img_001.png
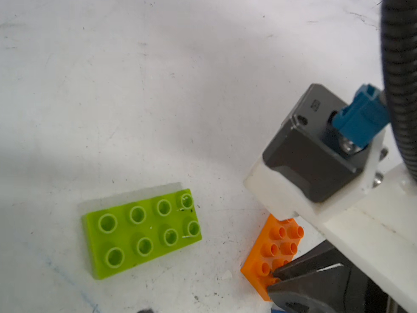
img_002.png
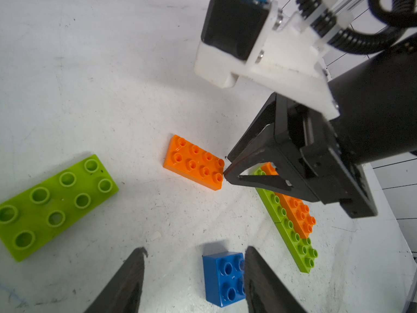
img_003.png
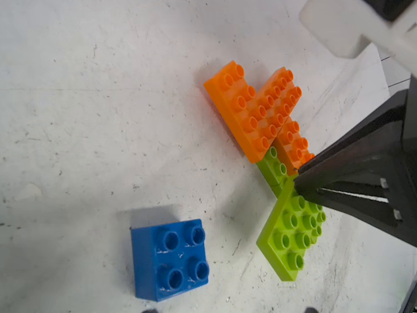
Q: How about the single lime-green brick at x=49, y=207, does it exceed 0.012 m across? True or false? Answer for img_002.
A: True
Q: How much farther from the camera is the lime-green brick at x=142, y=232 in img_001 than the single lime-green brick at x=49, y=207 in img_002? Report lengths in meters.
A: 0.047 m
